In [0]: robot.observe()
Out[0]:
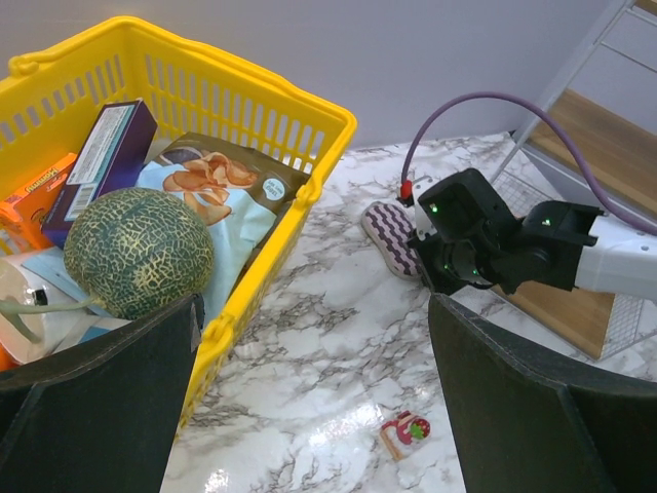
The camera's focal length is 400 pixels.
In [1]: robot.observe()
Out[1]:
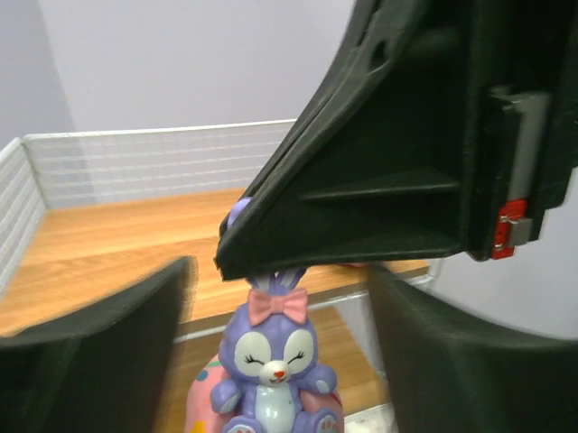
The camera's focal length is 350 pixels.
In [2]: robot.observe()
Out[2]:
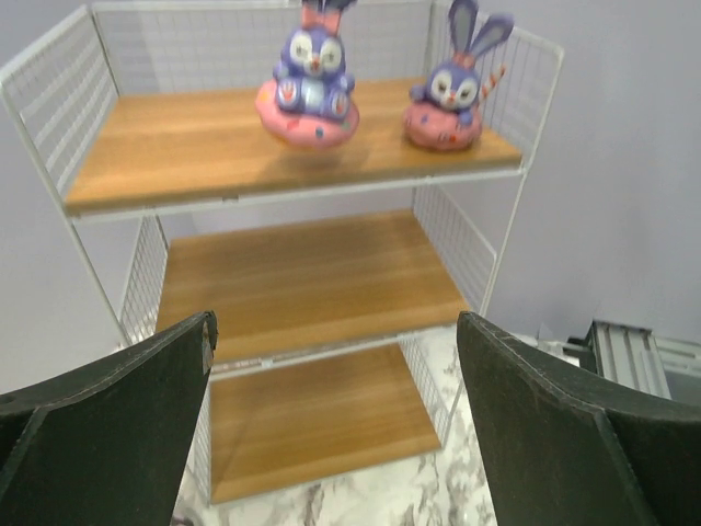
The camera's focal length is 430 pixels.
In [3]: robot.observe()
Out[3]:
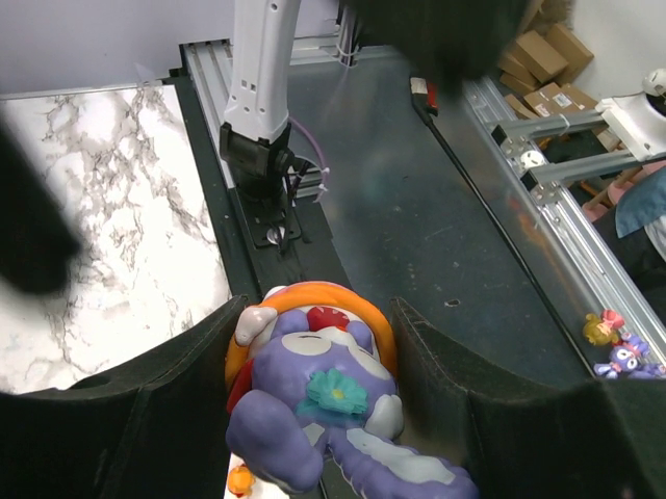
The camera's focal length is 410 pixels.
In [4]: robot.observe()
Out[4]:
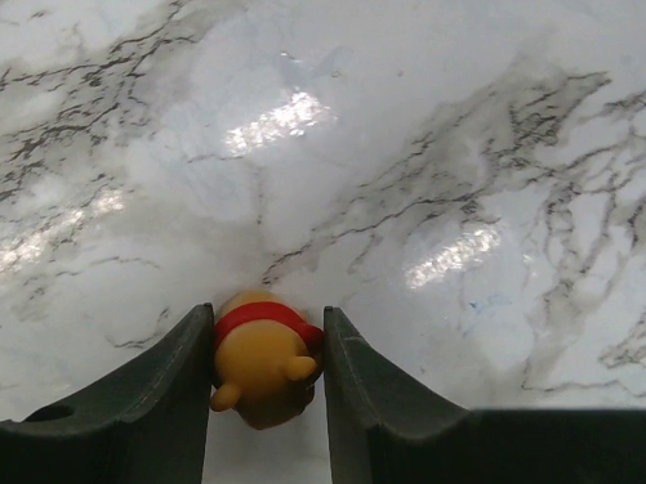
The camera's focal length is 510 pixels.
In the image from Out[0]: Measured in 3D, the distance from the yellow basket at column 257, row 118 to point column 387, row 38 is 11 inches.
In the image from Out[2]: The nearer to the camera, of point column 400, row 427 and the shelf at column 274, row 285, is the shelf at column 274, row 285.
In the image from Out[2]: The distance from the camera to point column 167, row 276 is 18 inches.
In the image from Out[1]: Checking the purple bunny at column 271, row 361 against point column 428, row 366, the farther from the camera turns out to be the purple bunny at column 271, row 361.
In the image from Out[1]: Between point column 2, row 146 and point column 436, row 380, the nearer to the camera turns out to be point column 436, row 380.
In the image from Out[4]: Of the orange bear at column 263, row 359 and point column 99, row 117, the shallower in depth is the orange bear at column 263, row 359.
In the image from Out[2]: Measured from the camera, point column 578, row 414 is 3 inches away.
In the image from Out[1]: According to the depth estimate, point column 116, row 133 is 13 inches from the camera.
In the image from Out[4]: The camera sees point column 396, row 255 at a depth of 7 inches.
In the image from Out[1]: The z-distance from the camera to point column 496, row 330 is 3 inches.
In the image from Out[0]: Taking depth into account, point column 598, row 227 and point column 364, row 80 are 18 inches apart.
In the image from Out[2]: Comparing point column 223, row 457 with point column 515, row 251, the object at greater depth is point column 515, row 251.
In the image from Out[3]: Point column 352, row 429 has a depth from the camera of 3 inches.
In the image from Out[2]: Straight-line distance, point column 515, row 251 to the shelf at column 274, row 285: 16 inches.
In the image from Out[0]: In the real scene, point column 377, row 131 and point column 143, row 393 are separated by 30 inches, point to point.
